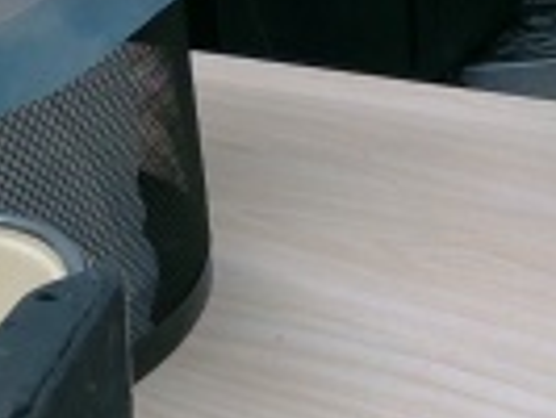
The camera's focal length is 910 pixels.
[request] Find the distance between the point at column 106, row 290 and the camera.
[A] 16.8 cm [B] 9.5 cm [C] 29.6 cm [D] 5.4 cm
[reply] B
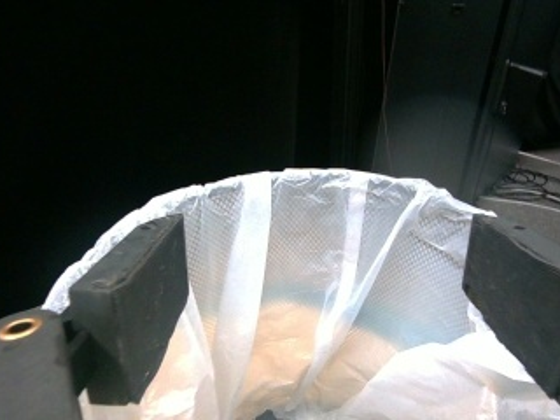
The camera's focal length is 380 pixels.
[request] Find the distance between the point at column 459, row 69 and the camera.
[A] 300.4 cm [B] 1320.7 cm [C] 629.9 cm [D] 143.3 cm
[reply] D
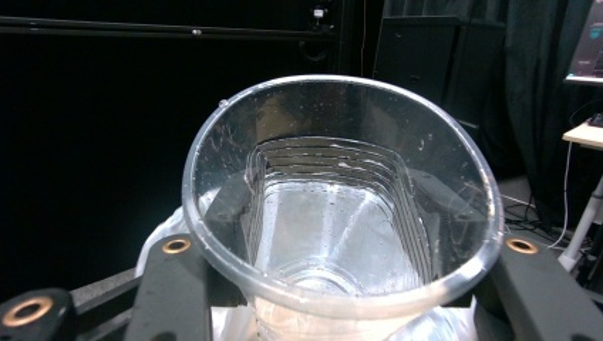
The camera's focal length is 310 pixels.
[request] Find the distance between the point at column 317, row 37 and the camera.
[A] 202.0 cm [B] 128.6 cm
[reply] B
